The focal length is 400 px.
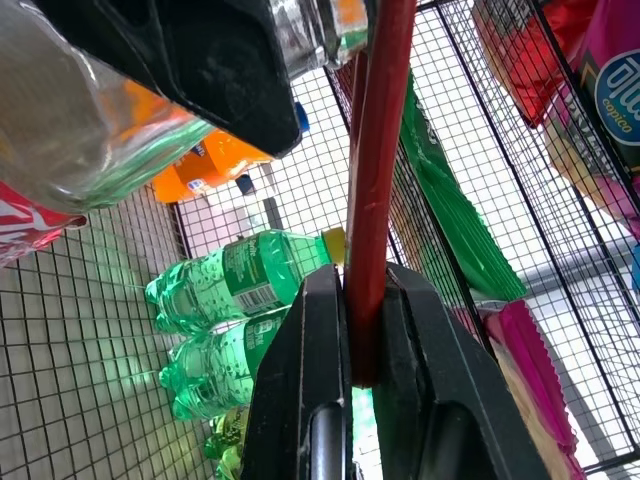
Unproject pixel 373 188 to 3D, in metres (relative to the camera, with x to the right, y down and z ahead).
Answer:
(0.011, -0.009, 0.071)

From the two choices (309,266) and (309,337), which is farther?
(309,266)

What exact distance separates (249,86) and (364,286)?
41 mm

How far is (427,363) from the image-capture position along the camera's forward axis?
6.2 centimetres

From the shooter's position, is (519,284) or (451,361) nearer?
(451,361)

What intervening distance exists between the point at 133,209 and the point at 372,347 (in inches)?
11.74

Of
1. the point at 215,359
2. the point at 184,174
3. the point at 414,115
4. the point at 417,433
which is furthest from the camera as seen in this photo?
the point at 184,174

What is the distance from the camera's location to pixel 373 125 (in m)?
0.070

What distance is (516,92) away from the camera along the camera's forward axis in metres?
0.330

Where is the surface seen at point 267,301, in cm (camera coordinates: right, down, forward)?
(-3.3, 4.5, 28.6)

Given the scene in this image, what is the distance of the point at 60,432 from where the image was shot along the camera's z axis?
18.4 centimetres

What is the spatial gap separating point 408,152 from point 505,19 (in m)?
0.188

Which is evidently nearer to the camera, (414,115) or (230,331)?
(414,115)

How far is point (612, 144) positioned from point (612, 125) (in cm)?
1.2

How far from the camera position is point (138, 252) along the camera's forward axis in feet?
1.022

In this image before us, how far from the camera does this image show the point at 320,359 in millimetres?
65

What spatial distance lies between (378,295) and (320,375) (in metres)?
0.021

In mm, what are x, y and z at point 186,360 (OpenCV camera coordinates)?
(-91, 88, 284)

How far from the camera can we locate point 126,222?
30.8 cm

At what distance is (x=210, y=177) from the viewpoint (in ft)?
1.162

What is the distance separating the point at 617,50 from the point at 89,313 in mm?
333

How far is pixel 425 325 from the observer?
2.73 inches

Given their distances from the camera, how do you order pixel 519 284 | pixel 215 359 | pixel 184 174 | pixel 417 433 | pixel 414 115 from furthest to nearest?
pixel 184 174, pixel 215 359, pixel 414 115, pixel 519 284, pixel 417 433
